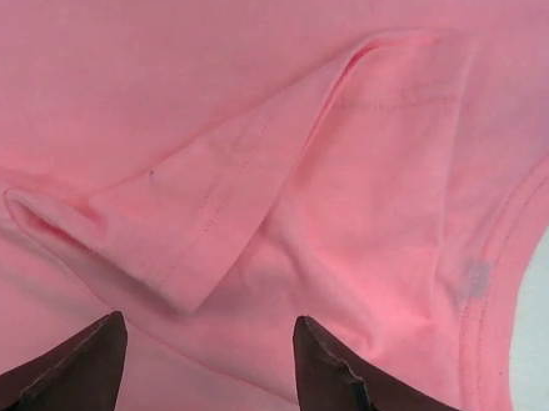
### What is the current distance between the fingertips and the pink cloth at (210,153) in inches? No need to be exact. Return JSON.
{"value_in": 3}

